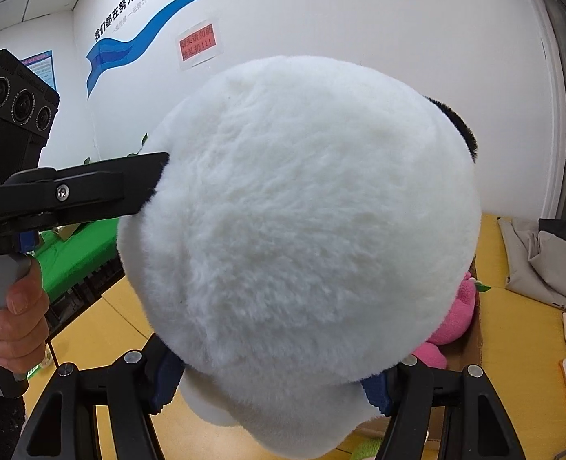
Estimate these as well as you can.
So is the surface at (96, 167) further from the camera than 4 cm, would you say? Yes or no?
yes
The surface at (160, 434) or the surface at (146, 296): which one is nearer the camera?
the surface at (146, 296)
Tell me the distance from the viewpoint to the surface at (116, 390).
around 5.2 cm
What depth does the camera see the surface at (324, 246) at?
around 6.1 cm
Range to the surface at (288, 423)?
around 8.5 cm
Where along the depth axis is the surface at (409, 386), counting from the camera?
around 6.1 cm
